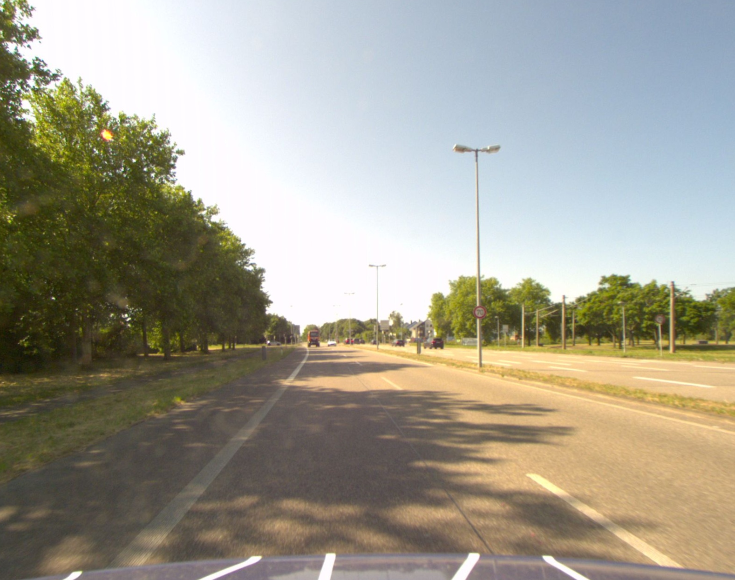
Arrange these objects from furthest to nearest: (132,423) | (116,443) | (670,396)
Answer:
(670,396) > (132,423) > (116,443)

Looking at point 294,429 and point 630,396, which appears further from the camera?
point 630,396

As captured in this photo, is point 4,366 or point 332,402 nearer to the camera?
point 332,402

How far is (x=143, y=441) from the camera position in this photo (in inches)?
265

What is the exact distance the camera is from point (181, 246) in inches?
952

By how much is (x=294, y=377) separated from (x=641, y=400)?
1222 cm

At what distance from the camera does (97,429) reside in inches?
291

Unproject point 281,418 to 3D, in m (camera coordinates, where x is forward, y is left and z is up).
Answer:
(8.64, 1.87, -2.74)

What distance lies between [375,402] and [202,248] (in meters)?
20.8

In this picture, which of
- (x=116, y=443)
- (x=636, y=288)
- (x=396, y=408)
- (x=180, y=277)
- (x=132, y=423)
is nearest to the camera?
(x=116, y=443)

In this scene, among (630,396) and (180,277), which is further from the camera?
(180,277)

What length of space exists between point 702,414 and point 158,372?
24.0m

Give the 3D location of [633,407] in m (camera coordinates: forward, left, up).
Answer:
(9.10, -5.46, -2.47)

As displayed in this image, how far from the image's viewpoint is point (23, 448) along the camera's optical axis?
635cm

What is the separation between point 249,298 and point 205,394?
41672 mm

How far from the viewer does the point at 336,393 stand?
12.6 m

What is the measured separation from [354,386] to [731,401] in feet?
32.8

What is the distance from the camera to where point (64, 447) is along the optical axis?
5974 millimetres

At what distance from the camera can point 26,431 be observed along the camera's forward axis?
8.11 metres

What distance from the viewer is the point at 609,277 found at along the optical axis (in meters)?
66.2

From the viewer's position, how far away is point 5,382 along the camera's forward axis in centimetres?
1903

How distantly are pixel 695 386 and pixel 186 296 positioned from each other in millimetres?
23495

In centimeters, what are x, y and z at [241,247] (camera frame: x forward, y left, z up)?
(5128, 1558, 503)
